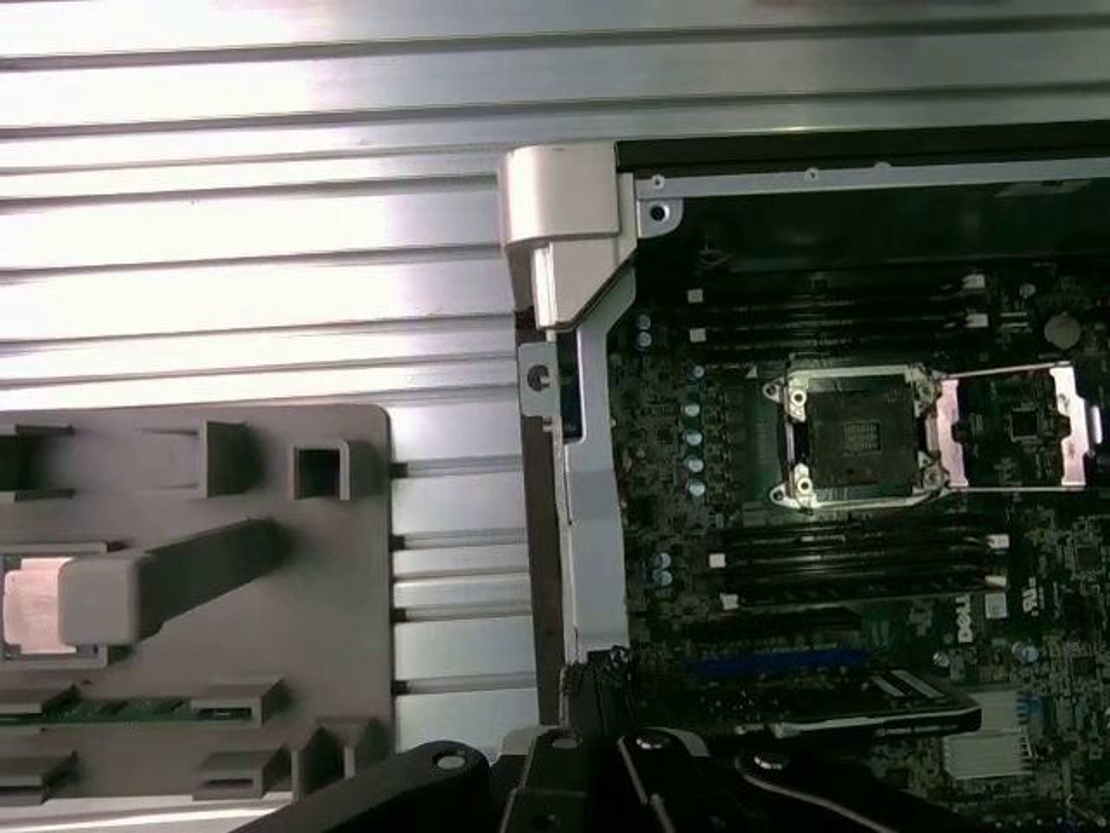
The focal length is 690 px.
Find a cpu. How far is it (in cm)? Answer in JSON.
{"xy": [32, 609], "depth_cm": 35.2}
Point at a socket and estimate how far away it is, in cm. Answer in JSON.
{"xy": [854, 434], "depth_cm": 36.5}
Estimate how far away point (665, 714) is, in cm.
31.6
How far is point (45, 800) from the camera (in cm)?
34.4
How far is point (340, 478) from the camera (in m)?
0.335
